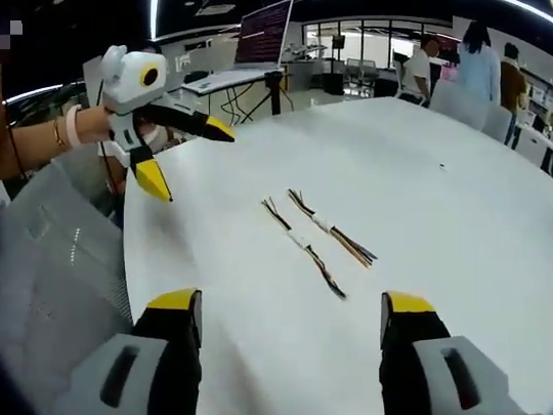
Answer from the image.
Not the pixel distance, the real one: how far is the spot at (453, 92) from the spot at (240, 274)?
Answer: ~1.210m
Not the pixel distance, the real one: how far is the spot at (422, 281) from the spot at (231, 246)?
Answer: ~0.227m
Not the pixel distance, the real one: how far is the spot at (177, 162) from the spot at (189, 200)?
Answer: ~0.172m
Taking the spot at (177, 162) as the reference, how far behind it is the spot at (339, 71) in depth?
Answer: ~3.675m
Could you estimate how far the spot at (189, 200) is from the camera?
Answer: ~0.340m
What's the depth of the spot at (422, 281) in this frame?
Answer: ~0.189m
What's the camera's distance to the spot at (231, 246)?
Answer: ~0.258m
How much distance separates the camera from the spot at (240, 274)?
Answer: ~0.227m
